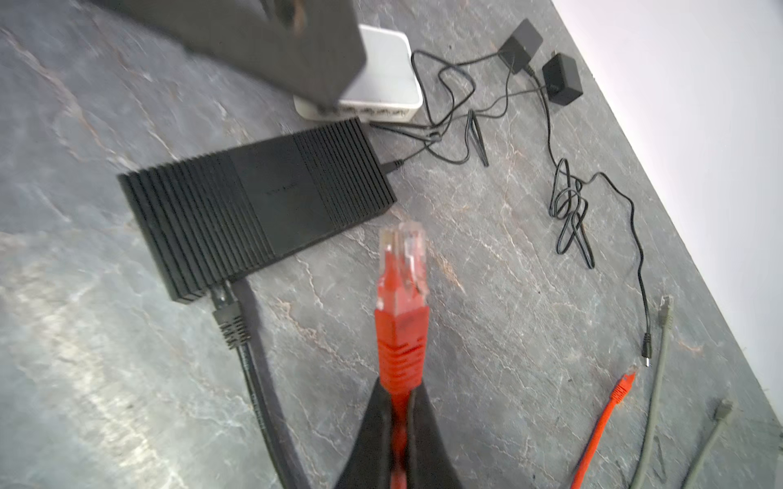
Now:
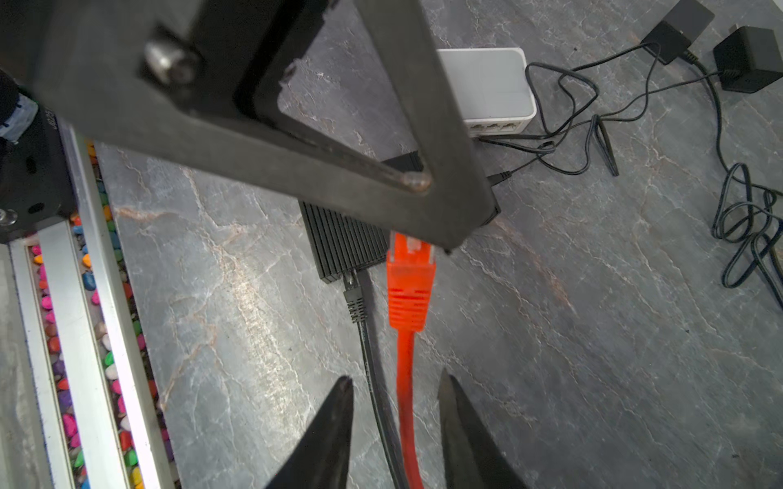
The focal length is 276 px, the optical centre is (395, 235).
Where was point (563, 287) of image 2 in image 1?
[453, 270]
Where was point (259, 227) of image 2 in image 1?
[54, 236]
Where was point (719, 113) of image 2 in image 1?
[548, 119]
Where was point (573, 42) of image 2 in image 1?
[448, 41]
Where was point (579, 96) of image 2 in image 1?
[456, 91]
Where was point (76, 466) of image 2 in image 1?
out of view
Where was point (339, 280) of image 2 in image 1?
[205, 297]
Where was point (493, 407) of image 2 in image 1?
hidden
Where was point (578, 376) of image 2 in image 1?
[469, 348]
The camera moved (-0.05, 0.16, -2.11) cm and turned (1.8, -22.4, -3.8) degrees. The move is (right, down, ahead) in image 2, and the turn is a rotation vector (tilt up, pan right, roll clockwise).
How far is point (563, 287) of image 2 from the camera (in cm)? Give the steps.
In image 1: (453, 270)
Lens distortion: small
Without the rotation = (453, 270) rotated by (-1.8, 22.4, 3.8) degrees = (580, 295)
Disparity in x = 580 - 563 = 17 px
Pixels from centre = 580 - 395 = 185 px
Depth = (focal length * move right - pixels from centre * move ahead) / disparity = (276 * (-0.05) - 185 * (-2.11)) / 17 = (-13.8 - (-390.35)) / 17 = 376.55 / 17 = 22.2 cm
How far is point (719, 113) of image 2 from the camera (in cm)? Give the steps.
In image 1: (548, 119)
Lens distortion: small, but non-square pixels can throw off triangulation
Depth ~ 26.9 cm
